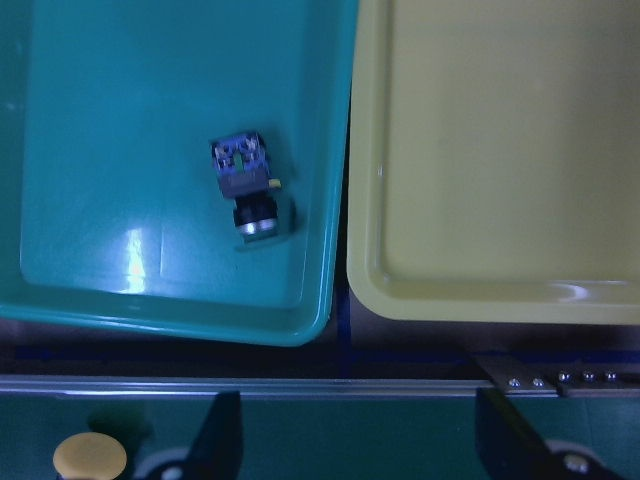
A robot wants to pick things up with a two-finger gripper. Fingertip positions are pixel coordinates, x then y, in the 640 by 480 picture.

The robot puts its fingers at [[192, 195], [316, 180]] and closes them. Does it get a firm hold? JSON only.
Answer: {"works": true}

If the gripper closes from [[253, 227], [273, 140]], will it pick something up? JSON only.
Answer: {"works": false, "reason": "finger_hits_object"}

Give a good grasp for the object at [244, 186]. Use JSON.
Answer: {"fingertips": [[215, 202], [295, 173]]}

